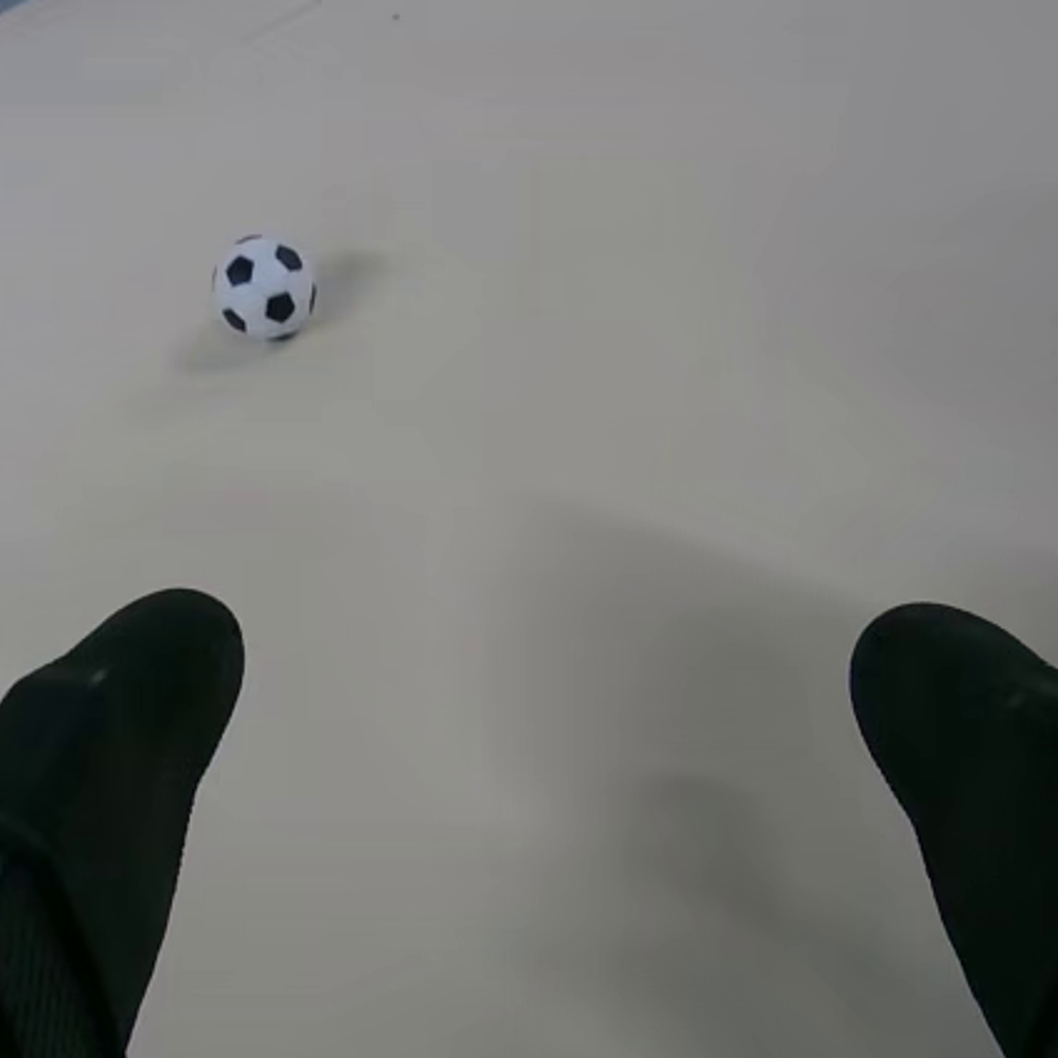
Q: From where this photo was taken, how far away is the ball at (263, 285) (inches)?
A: 9.6 inches.
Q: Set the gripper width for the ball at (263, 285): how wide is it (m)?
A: About 0.027 meters.
